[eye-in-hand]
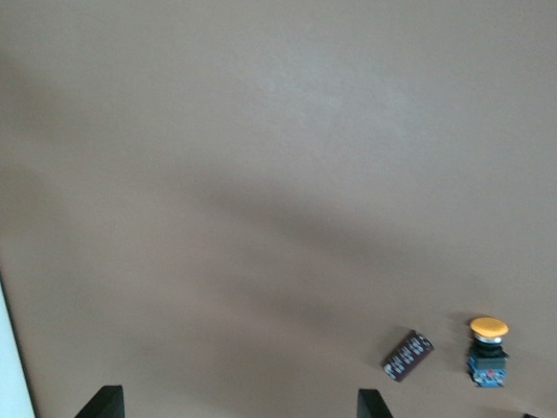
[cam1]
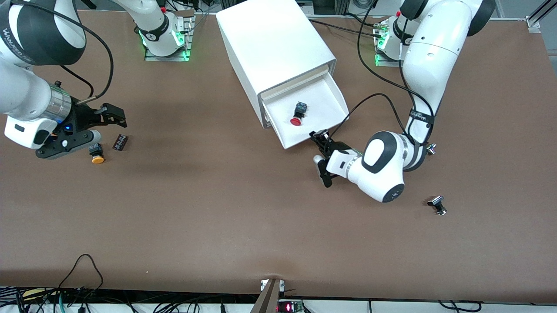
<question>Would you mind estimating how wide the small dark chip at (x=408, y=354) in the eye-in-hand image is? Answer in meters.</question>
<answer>0.033 metres.</answer>
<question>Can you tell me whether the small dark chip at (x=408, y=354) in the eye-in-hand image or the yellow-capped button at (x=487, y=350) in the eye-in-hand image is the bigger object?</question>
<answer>The yellow-capped button.</answer>
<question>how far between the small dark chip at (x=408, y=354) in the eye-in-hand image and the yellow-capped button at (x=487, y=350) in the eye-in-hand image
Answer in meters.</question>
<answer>0.091 metres.</answer>
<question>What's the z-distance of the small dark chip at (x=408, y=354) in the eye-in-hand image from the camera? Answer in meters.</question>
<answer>0.488 metres.</answer>
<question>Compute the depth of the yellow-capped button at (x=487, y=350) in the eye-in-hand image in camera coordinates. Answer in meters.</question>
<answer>0.474 metres.</answer>
